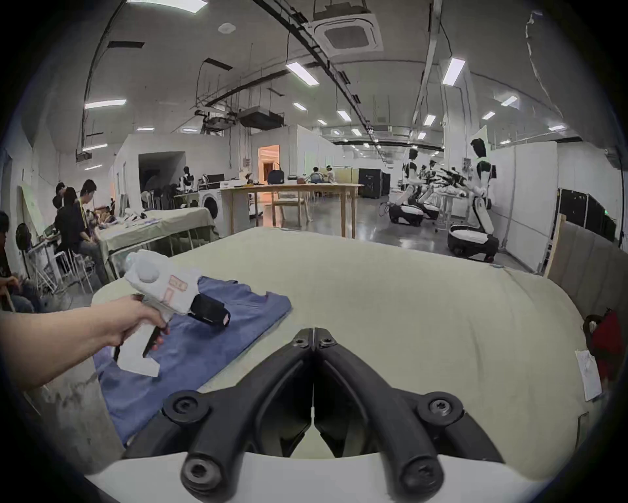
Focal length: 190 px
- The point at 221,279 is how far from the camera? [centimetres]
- around 59.9 cm
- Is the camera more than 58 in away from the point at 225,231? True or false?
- true
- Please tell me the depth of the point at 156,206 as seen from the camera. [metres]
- around 4.980 m
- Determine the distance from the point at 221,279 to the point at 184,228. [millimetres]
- around 1344 mm
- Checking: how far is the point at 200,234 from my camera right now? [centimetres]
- around 184.0 cm
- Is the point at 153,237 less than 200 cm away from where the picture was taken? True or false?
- true
